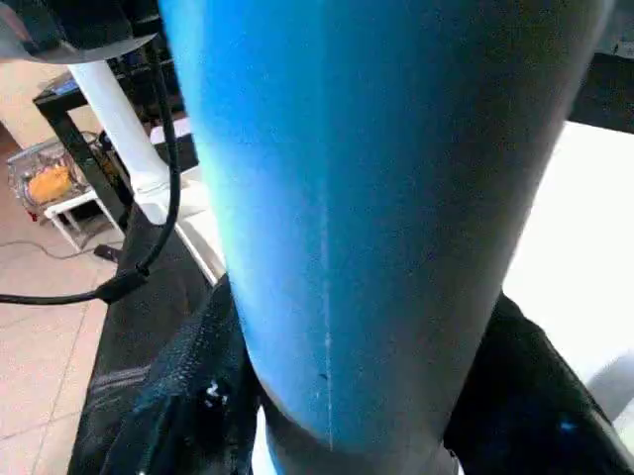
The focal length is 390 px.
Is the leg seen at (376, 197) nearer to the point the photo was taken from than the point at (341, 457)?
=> yes
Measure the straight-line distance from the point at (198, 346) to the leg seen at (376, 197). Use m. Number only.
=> 0.046
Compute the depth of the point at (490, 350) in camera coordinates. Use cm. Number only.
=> 7.4
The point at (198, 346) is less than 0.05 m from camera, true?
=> no
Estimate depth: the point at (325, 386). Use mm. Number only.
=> 64
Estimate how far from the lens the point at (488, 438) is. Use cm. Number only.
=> 7.1
